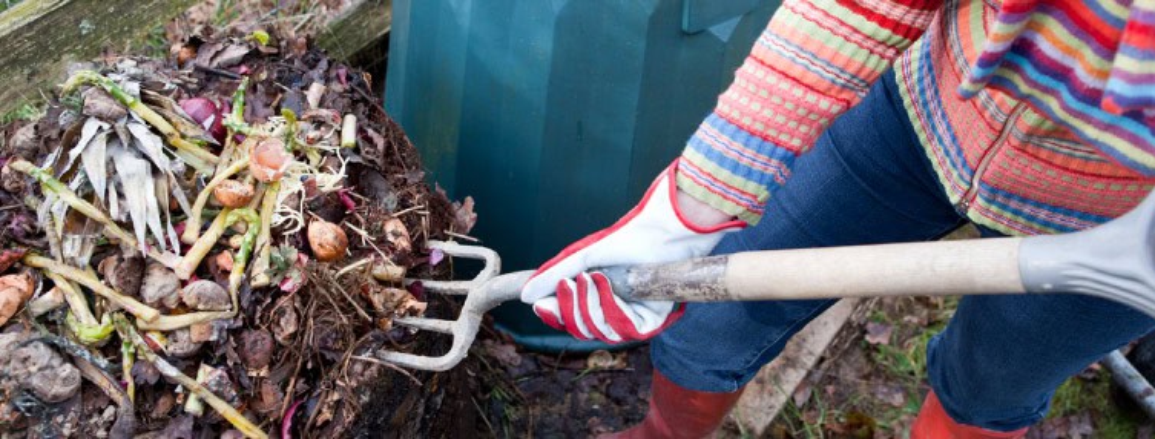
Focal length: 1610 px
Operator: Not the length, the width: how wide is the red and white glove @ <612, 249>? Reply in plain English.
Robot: Just about 0.10 m.
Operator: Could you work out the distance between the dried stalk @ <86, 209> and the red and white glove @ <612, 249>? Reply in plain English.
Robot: About 0.50 m.
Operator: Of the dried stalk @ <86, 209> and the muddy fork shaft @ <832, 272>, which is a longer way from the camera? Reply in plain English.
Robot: The dried stalk is the farther one.
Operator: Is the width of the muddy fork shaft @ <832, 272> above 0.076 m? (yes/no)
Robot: no
